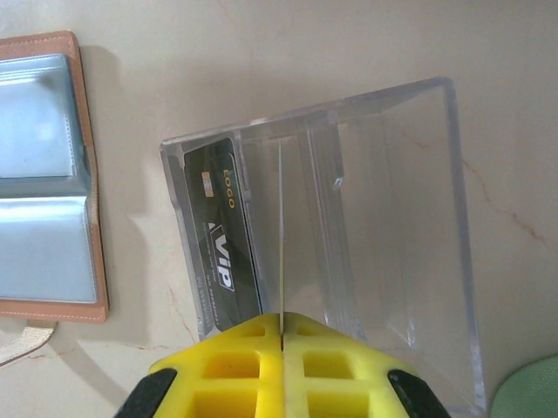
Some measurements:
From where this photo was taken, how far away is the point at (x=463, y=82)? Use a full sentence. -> Along the camera's viewing axis, the point at (x=463, y=82) is 5.8 inches out.
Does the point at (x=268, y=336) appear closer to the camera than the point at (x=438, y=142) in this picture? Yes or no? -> yes
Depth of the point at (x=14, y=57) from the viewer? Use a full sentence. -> The point at (x=14, y=57) is at a depth of 7.0 inches.
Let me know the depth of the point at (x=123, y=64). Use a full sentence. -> Measured from the camera, the point at (x=123, y=64) is 6.9 inches away.
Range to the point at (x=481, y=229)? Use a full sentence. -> The camera sees the point at (x=481, y=229) at a depth of 6.1 inches.
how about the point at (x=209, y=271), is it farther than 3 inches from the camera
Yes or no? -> yes
